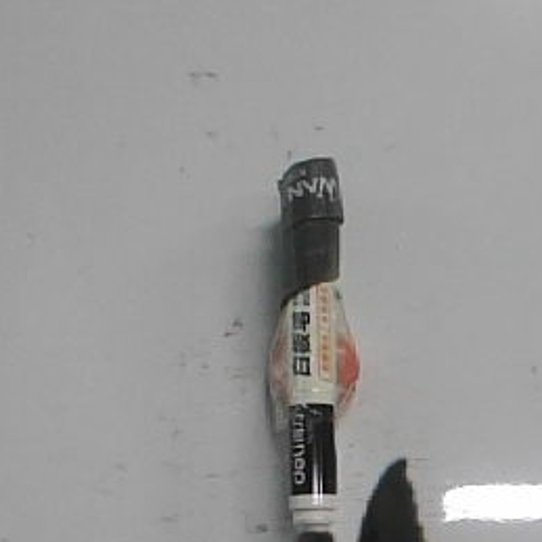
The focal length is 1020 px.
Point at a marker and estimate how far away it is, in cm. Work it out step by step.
Pixel: (312, 358)
Endpoints: (275, 345), (354, 345)
Size in pixels = 354 − 275 = 79 px
Physical size ≈ 2.6 cm
Depth = focal length × physical size ÷ size in pixels = 1020 × 2.6 ÷ 79 = 33.6 cm
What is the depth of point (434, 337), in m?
0.34
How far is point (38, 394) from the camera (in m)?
0.34
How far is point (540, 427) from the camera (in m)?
0.34
